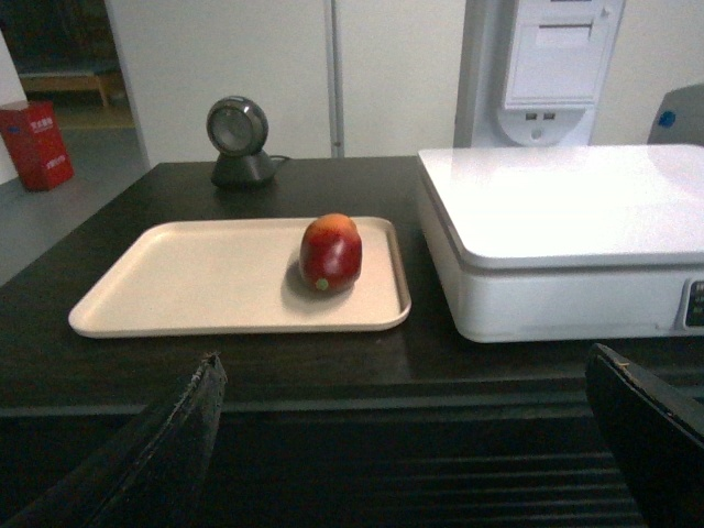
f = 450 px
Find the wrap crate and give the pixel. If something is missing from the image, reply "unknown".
unknown
What left-right shift would put the TCP in line with the dark red mango at (331,255), in cm? If something is missing from the image, reply "unknown".
3cm left, approximately.
Can you see the beige tray?
yes
